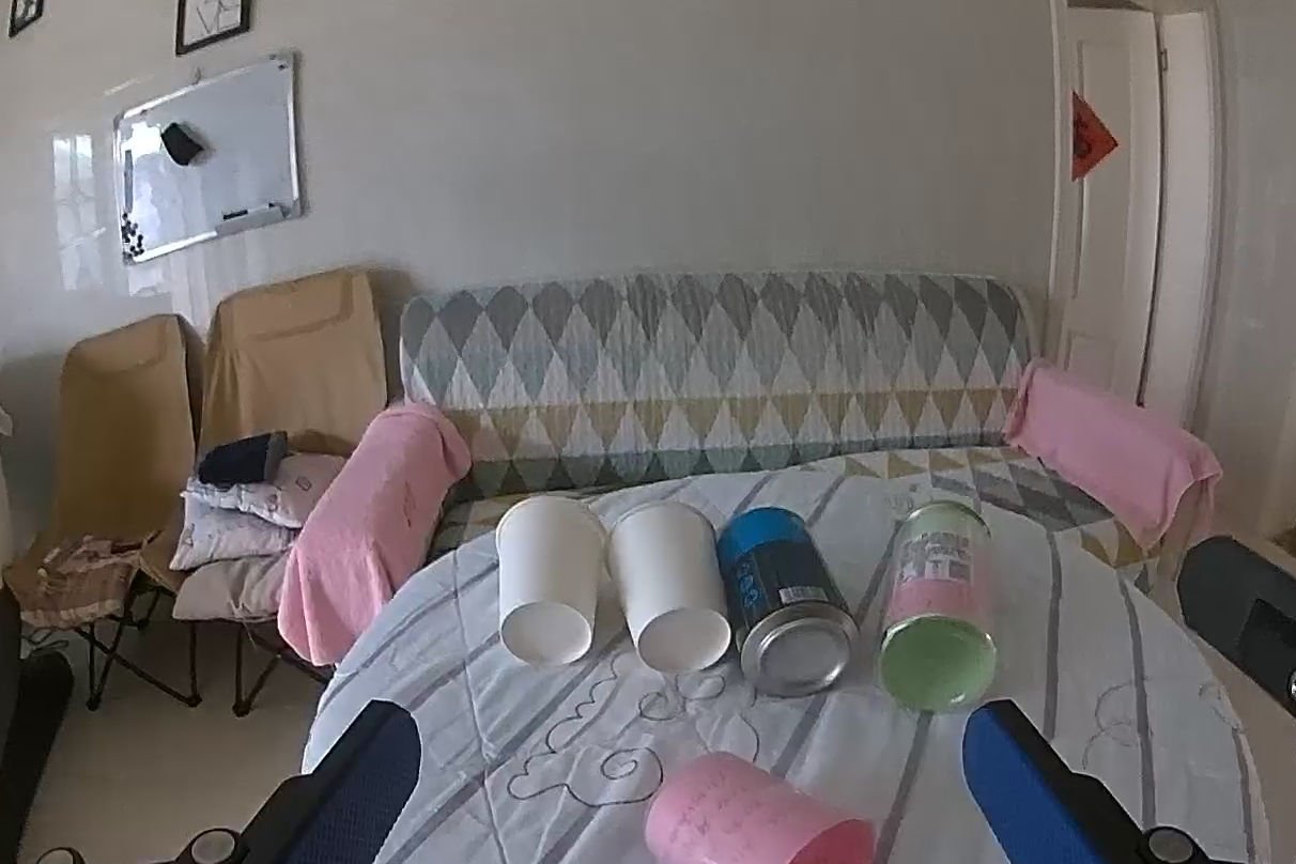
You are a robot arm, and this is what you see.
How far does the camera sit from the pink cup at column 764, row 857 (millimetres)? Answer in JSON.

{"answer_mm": 194}

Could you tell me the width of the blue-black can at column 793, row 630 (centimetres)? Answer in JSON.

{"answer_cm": 5.8}

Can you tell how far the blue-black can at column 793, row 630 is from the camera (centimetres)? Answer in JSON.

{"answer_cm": 32.0}

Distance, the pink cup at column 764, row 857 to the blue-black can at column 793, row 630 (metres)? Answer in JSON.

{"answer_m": 0.140}

